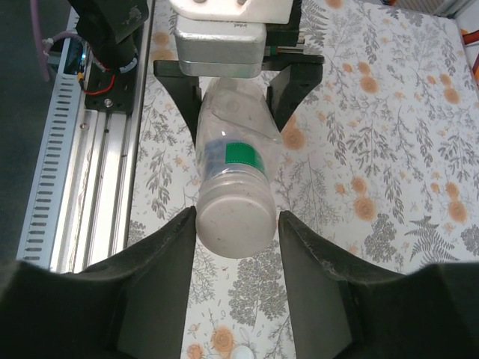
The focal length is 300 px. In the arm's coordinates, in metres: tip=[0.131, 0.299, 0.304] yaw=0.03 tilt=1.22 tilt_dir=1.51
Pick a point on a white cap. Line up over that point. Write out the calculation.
White cap: at (235, 207)
Going straight down, the gripper lands at: (237, 216)
Error right in the picture ≈ -0.003 m
Error up in the picture ≈ 0.003 m
Picture right, in the arm's axes = (cos(yaw), sin(yaw)) = (cos(0.03), sin(0.03)) = (1.000, 0.030)
Picture up, in the arm's axes = (-sin(yaw), cos(yaw)) = (-0.030, 1.000)
Move = error right × picture right + error up × picture up = -0.003 × (1.000, 0.030) + 0.003 × (-0.030, 1.000) = (-0.003, 0.003) m
Target = tip + move = (0.131, 0.299) + (-0.003, 0.003) = (0.128, 0.302) m
Length of the move = √((-0.003)² + 0.003²) = 0.004 m
Lined up already (within 0.02 m)? 0.004 < 0.02, so yes
